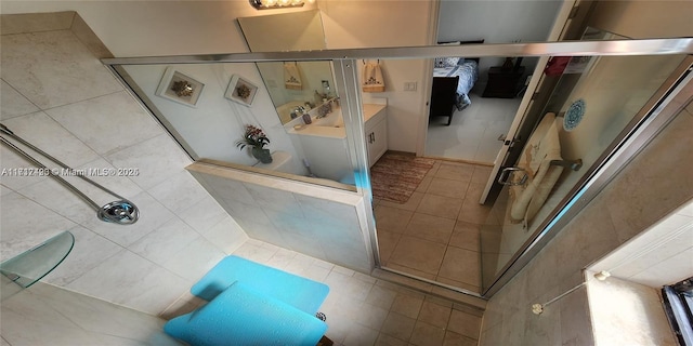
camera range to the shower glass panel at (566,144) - 1426 mm
